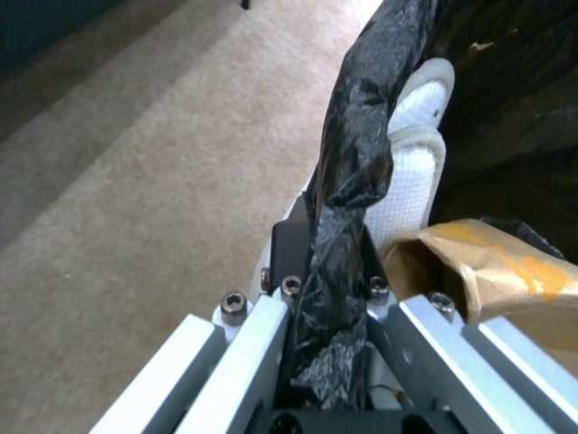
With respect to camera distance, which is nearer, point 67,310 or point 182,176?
point 67,310

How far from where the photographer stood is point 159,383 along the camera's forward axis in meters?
0.067

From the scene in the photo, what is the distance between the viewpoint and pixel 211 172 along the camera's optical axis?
1.779ft

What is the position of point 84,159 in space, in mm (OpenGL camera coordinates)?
(-338, 70, -487)

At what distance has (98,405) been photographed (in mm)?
356

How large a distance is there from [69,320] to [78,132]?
0.253 metres

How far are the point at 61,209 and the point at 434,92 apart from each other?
1.677 ft

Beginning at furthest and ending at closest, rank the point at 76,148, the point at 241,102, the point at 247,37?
the point at 247,37, the point at 241,102, the point at 76,148

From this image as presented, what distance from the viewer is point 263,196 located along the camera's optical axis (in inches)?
21.64

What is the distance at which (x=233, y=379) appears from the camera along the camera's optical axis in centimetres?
6.7

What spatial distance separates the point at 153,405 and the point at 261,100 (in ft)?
2.084

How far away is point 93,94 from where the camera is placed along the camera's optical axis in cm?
54.8

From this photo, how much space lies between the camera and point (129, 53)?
61.6 cm

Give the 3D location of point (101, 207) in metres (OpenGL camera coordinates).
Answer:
(-0.292, 0.009, -0.460)

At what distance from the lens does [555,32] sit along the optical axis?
0.484 ft

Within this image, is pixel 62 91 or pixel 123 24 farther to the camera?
pixel 123 24

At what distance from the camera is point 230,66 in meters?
0.681

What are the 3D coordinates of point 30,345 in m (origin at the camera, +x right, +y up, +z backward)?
(-0.319, -0.121, -0.363)

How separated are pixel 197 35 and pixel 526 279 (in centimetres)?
73.8

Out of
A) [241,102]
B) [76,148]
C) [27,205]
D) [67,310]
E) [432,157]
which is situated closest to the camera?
[432,157]

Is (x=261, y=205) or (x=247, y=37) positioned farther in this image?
(x=247, y=37)

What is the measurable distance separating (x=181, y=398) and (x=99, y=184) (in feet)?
1.637
